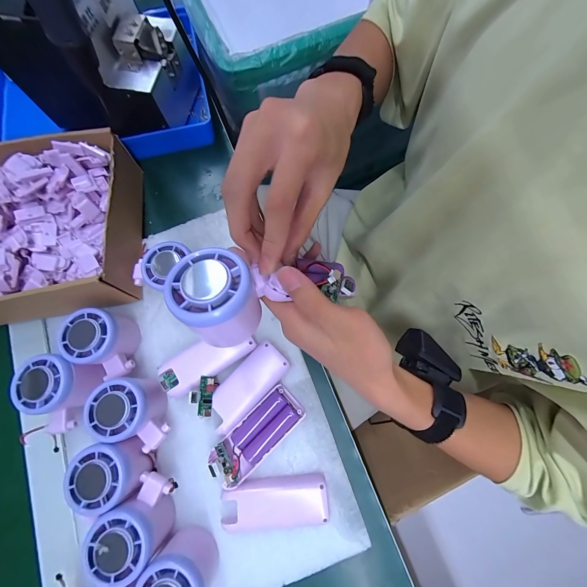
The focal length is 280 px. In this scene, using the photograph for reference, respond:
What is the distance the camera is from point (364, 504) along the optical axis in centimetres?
28.7

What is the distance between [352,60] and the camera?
247mm

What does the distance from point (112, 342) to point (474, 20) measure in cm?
40.3

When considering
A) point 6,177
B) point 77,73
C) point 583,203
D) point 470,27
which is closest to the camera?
point 583,203

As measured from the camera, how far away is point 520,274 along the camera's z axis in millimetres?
182

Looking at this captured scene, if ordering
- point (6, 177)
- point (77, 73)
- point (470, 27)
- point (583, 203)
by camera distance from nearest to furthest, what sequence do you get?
point (583, 203), point (470, 27), point (77, 73), point (6, 177)

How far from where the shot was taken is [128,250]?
0.332 m

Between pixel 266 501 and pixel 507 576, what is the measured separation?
2.270ft

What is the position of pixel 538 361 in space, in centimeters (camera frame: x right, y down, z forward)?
(17.5, 4.8, 20.0)

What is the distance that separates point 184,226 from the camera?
36.8 cm

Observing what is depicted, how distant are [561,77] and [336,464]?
1.118ft

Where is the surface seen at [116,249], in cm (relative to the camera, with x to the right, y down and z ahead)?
(-19.2, -4.8, 30.4)

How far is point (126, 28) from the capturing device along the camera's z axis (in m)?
0.315

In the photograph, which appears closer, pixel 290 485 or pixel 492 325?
pixel 492 325

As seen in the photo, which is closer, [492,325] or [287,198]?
[287,198]

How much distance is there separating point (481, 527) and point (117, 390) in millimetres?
877

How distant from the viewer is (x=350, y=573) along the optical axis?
26.9cm

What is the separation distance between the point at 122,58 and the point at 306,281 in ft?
1.218

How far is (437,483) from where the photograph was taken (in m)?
0.378

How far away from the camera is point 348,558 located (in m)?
0.272

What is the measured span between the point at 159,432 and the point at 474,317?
0.312 m

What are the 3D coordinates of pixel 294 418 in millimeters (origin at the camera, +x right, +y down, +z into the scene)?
(1, 129, 289)

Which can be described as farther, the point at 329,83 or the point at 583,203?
the point at 329,83
